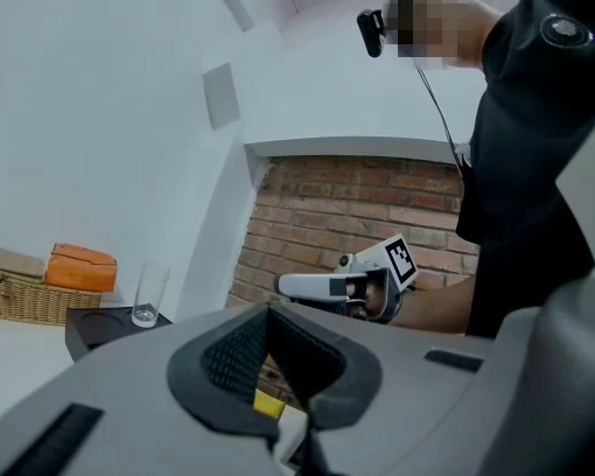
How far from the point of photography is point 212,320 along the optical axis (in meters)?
0.080

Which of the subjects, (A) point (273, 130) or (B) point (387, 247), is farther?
(A) point (273, 130)

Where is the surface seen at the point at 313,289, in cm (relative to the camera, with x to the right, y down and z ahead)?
(1.6, 5.1, 17.3)

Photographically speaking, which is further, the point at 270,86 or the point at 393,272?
the point at 270,86

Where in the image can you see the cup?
[147,298]

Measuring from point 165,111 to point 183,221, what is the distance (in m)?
0.372

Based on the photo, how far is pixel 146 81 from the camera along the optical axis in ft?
0.916

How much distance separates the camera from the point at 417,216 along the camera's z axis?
1.602 feet

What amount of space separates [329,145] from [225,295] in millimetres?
631

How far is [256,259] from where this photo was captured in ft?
1.994

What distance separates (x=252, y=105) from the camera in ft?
1.679

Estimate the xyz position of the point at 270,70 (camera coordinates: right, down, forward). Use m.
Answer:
(-0.073, -0.577, 0.450)

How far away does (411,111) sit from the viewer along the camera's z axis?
40.6cm

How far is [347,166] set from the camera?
588 millimetres

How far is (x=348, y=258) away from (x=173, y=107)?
2.194 feet

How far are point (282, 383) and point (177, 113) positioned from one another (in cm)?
95.3

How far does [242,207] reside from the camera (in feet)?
2.026

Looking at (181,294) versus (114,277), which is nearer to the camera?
(114,277)
